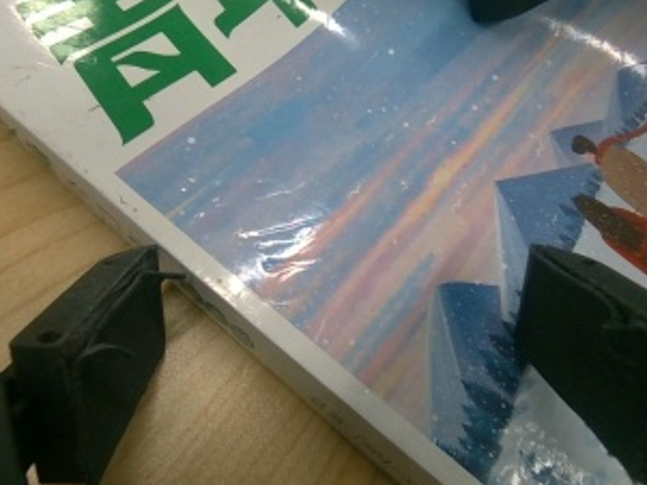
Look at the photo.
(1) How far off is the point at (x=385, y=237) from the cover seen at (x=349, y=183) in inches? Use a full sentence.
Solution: The distance from the cover seen at (x=349, y=183) to the point at (x=385, y=237) is 0.8in.
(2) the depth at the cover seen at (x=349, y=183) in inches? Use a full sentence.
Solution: The distance between the camera and the cover seen at (x=349, y=183) comes out to 4.4in.
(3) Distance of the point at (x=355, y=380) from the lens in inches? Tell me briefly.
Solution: The camera is separated from the point at (x=355, y=380) by 3.6in.
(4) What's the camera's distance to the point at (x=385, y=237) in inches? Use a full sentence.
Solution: The z-distance from the camera to the point at (x=385, y=237) is 3.9in.
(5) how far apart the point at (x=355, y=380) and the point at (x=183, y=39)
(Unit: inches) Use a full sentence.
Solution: The 3D distance between the point at (x=355, y=380) and the point at (x=183, y=39) comes to 3.8in.
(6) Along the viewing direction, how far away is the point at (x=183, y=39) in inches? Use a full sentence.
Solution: From where the picture was taken, the point at (x=183, y=39) is about 4.8in away.
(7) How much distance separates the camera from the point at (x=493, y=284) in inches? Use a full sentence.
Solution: From the viewpoint of this photo, the point at (x=493, y=284) is 3.9in away.
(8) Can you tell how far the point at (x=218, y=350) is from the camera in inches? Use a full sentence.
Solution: The range from the camera to the point at (x=218, y=350) is 4.1in.
